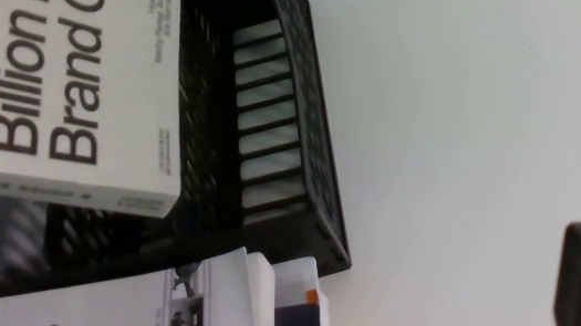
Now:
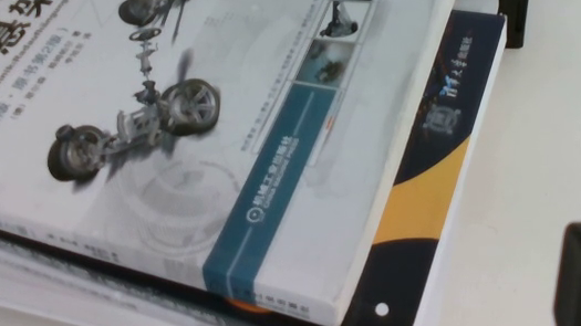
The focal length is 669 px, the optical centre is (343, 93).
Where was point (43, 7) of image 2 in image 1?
out of view
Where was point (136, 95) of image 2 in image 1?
out of view
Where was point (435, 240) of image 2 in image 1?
out of view
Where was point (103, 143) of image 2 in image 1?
out of view
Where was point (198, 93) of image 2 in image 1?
out of view
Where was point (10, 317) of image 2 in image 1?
out of view
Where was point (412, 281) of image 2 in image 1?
out of view
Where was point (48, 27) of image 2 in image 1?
out of view
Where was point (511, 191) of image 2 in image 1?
out of view
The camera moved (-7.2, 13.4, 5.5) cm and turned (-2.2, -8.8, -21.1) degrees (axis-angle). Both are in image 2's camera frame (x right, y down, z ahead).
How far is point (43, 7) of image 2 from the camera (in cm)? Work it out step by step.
Same point in image 1: out of view, so can't triangulate
Depth by eye ~ 34.7 cm
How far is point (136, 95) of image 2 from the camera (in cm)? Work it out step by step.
Same point in image 1: out of view, so can't triangulate
Depth by eye ~ 30.1 cm
